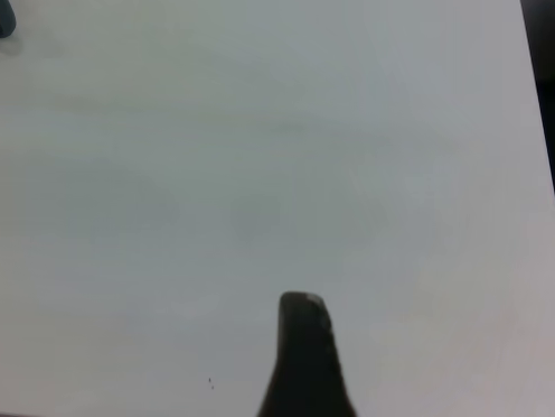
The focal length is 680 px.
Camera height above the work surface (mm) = 463
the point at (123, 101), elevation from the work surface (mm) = 0
